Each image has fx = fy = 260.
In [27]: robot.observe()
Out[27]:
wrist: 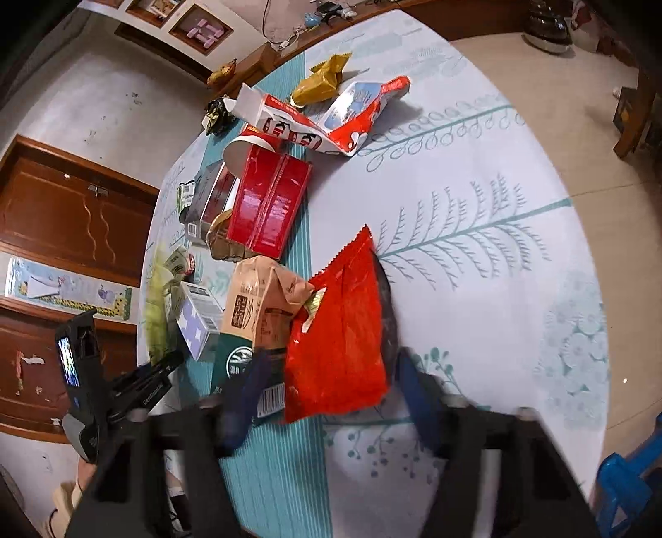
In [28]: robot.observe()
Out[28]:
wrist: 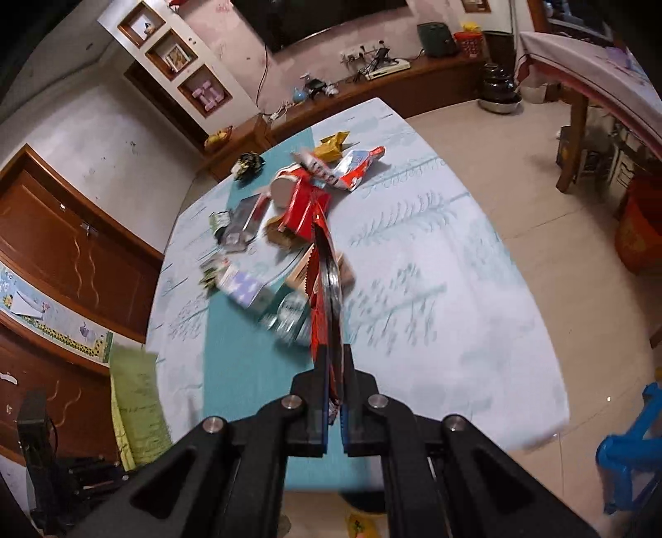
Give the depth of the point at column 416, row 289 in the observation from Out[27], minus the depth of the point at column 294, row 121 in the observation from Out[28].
-128.8 cm
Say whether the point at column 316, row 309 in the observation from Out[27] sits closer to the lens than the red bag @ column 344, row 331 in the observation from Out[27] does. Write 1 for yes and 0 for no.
0
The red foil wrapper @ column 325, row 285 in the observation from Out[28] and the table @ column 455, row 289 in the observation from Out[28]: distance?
16.1 cm
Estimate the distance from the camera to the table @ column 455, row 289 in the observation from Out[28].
21.9 cm
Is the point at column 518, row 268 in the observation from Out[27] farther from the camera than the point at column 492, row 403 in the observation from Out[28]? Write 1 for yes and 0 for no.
0
